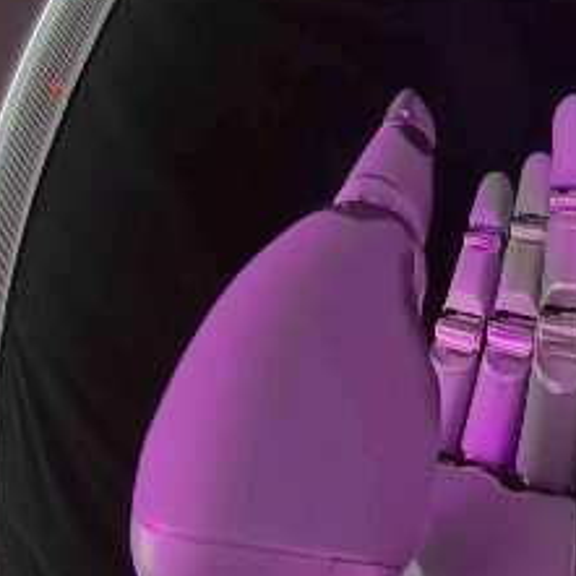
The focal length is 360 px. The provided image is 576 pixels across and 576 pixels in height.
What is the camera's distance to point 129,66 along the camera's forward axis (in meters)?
1.057

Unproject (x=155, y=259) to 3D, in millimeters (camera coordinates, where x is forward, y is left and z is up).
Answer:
(840, 322, 50)

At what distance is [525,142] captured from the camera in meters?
0.471

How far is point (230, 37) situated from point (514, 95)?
69.0 centimetres

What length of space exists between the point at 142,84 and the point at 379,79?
755mm

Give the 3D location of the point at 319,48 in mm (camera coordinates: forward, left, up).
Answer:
(688, -49, 408)

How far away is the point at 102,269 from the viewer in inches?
37.38

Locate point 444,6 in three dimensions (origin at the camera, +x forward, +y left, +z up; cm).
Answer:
(56.4, -28.8, 45.5)

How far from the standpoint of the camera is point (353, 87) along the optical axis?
25.03 inches

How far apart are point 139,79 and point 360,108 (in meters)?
0.761

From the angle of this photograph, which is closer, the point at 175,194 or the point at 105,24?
the point at 175,194

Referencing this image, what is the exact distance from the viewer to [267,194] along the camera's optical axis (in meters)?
0.699

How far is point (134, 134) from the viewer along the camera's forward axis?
964 mm

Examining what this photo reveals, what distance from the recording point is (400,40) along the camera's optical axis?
601 mm

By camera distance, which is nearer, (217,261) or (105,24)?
(217,261)

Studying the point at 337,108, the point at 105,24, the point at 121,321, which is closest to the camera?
the point at 337,108

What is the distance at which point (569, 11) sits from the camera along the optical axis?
0.439m

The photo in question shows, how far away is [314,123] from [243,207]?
0.195m

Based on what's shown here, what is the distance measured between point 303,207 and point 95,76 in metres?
1.064

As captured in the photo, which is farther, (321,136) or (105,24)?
(105,24)

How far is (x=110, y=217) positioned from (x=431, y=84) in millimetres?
872

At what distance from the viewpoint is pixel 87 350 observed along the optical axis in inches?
37.36

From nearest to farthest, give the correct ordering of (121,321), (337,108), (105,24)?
1. (337,108)
2. (121,321)
3. (105,24)
